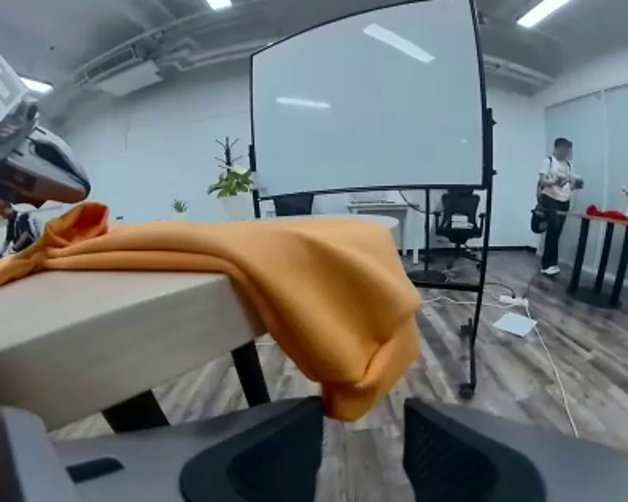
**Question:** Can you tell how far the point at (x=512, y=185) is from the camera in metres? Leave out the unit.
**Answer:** 2.80

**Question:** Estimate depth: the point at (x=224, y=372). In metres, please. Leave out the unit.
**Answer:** 1.14

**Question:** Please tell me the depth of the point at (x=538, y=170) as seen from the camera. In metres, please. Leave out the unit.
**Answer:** 2.66

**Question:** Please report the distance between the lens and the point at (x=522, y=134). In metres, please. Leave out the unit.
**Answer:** 2.64

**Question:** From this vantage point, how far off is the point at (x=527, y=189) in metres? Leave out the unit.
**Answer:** 2.75

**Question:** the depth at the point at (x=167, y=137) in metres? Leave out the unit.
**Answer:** 3.33

